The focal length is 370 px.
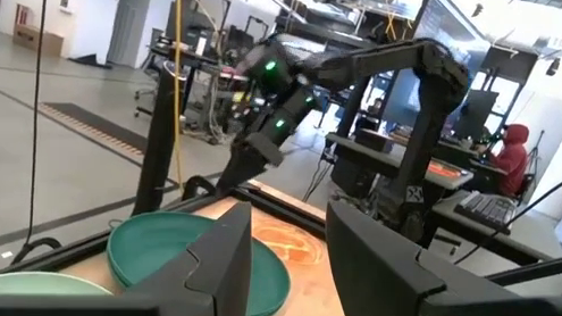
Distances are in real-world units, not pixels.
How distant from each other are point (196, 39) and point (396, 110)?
14.230 ft

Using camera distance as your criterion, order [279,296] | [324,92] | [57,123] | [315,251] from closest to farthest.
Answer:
[279,296] → [324,92] → [315,251] → [57,123]

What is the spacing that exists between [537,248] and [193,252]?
1.244m

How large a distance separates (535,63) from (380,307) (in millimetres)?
6311

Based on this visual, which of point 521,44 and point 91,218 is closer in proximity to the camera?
point 91,218

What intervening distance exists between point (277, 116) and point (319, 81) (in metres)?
0.082

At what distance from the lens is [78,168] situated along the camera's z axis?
287.6cm

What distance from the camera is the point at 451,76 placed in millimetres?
664

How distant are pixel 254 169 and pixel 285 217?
0.319m

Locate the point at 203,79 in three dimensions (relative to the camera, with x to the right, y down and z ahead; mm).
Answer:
(-1214, -1231, 5668)

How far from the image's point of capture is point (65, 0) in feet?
19.412

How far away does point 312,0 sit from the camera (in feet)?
18.659

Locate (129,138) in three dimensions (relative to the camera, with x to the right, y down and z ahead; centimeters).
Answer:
(-170.7, -22.4, 402.3)

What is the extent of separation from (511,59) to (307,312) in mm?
5858

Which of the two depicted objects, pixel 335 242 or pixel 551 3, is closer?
pixel 335 242

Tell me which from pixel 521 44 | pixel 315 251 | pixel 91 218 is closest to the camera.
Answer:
pixel 315 251

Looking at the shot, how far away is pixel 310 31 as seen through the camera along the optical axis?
5.733 meters

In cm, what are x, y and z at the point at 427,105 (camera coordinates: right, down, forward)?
(27.3, -9.9, 71.1)

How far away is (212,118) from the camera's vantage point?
543.9cm

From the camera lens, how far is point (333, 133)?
4.803ft

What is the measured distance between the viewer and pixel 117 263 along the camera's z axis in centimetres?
45.7

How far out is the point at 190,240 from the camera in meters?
0.591

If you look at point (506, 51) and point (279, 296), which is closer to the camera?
point (279, 296)
